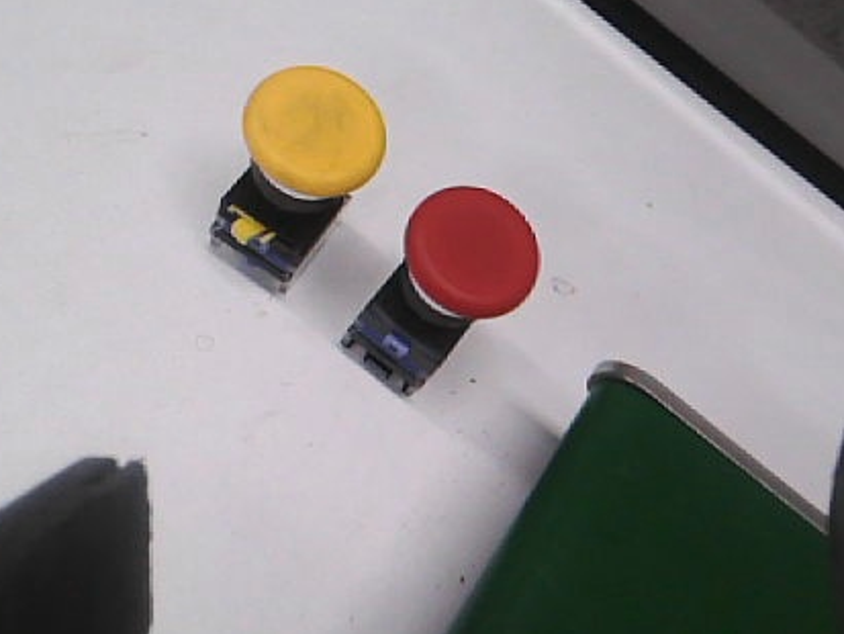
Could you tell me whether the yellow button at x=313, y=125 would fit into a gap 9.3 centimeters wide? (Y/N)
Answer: Y
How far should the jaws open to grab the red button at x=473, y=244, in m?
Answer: Close to 0.037 meters.
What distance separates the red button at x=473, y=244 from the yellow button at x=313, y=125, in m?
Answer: That's roughly 0.053 meters.
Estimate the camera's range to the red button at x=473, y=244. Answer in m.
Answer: Around 0.271 meters.
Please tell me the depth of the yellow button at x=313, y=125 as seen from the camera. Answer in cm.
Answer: I'd say 26.7 centimeters.
